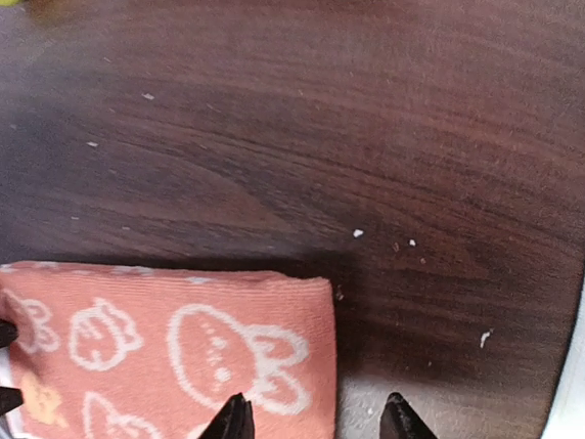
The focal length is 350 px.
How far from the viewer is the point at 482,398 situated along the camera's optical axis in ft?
0.374

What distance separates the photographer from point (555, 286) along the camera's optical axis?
4.27 inches

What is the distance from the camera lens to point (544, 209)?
0.112m

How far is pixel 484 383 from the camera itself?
11.4cm

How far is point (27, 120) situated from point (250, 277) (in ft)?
0.757

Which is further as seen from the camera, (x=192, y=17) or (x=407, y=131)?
(x=192, y=17)

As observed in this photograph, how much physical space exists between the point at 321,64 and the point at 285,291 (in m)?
0.097

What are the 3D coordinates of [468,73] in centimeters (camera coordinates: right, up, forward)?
(7.3, 6.2, 12.3)

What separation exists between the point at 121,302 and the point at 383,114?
0.143 m

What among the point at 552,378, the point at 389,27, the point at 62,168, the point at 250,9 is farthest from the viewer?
the point at 62,168

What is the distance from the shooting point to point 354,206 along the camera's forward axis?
0.135m

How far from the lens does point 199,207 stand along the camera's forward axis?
15.5 cm

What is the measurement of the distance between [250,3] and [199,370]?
0.179 metres

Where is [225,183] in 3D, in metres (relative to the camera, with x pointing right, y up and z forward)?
(-0.030, 0.016, 0.152)

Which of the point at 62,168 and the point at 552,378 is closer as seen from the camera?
the point at 552,378

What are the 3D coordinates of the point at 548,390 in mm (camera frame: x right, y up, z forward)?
(107, -72, 105)

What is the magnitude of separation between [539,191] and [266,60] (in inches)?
5.19

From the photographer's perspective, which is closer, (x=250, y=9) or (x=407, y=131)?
(x=407, y=131)

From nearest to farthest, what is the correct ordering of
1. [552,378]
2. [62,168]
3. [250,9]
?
[552,378] < [250,9] < [62,168]

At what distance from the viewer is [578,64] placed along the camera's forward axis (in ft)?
0.353

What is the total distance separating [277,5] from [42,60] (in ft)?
0.675

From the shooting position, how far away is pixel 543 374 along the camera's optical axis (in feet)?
0.350

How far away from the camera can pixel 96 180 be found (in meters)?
0.177
